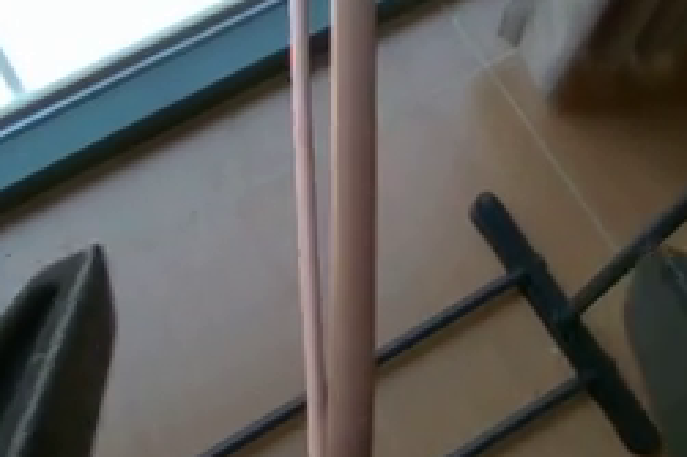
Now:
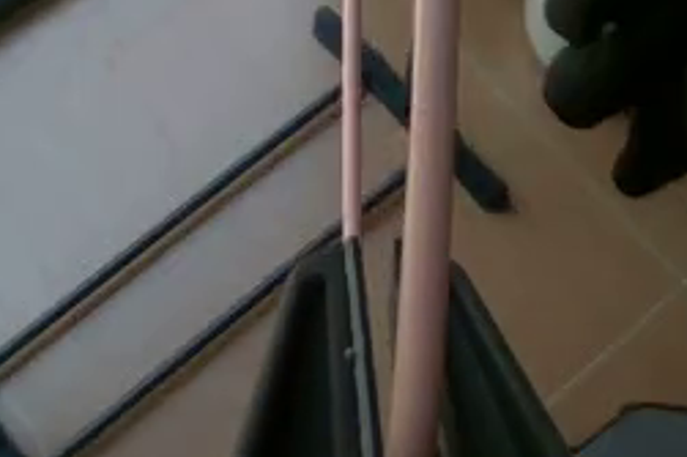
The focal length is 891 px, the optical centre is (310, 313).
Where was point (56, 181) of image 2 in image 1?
[169, 337]
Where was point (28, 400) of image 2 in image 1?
out of view
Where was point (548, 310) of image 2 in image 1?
out of view
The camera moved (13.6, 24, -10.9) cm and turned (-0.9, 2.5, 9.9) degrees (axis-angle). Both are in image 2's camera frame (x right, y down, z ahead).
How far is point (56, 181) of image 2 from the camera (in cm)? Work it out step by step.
Match in image 1: (169, 337)
Lens distortion: small
With the camera's turn undone = (169, 337) rotated by (0.9, -2.5, -9.9) degrees = (134, 351)
Shift in y = 351 − 181 = 170 px
Pixels from centre = 351 − 313 = 38 px
Depth = (focal length × move down − pixels from centre × move ahead) ÷ shift = (891 × 24 − 38 × (-10.9)) ÷ 170 = (21384 − (-414.2)) ÷ 170 = 21798.2 ÷ 170 = 128.2 cm
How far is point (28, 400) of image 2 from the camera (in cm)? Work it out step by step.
Match in image 1: out of view, so can't triangulate
Estimated depth ≈ 118.7 cm
